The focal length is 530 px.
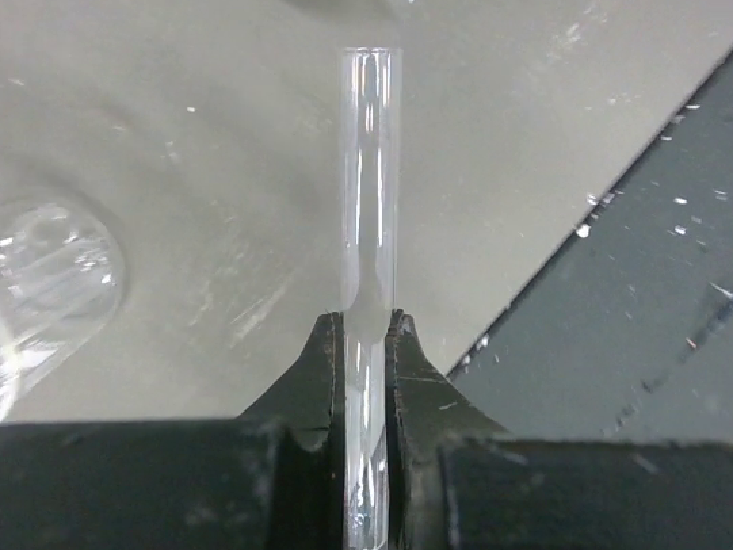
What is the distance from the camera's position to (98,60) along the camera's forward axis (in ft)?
0.566

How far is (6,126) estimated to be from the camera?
0.181m

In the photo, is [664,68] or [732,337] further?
[732,337]

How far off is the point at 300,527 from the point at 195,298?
153 millimetres

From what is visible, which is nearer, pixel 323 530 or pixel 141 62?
pixel 323 530

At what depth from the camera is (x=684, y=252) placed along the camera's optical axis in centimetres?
18.4

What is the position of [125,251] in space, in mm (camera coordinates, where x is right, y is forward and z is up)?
(-89, 194, 9)

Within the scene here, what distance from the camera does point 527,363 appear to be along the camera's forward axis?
201 mm

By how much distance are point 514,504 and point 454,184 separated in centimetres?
15.7

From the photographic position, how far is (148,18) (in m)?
0.168

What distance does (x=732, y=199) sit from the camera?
0.177 m

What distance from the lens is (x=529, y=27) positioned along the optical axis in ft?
0.540

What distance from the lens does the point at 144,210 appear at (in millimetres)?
189

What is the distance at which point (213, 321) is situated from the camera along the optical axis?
20.3 centimetres

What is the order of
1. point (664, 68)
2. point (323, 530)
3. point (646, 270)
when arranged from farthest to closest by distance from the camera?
point (646, 270)
point (664, 68)
point (323, 530)

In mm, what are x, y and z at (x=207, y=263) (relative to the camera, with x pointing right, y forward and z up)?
(-58, 195, 4)

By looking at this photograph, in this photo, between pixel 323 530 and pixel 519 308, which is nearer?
pixel 323 530

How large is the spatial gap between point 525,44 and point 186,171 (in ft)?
0.397

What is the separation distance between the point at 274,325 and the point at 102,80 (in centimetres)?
10.4

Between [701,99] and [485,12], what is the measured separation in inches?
2.99

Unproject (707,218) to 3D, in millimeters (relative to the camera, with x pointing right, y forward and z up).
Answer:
(117, 180, 19)

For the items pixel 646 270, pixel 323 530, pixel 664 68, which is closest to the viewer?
pixel 323 530

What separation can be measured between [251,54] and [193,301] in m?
0.091
